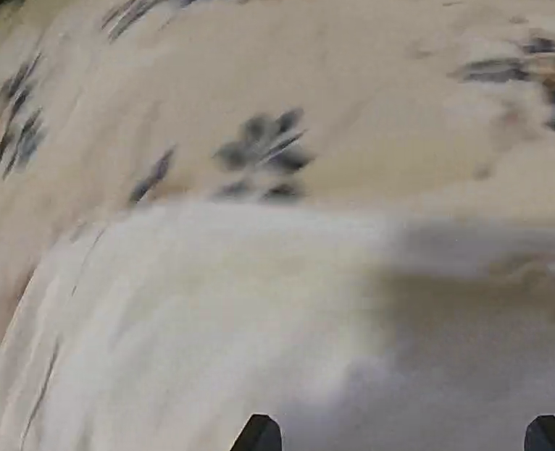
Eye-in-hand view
the spot at pixel x=450, y=215 distance from viewpoint: 21.7 cm.
depth of the spot at pixel x=160, y=165: 27.5 cm.
the spot at pixel x=487, y=177 range from camera: 22.1 cm.
the spot at pixel x=436, y=178 distance from viewpoint: 22.8 cm.
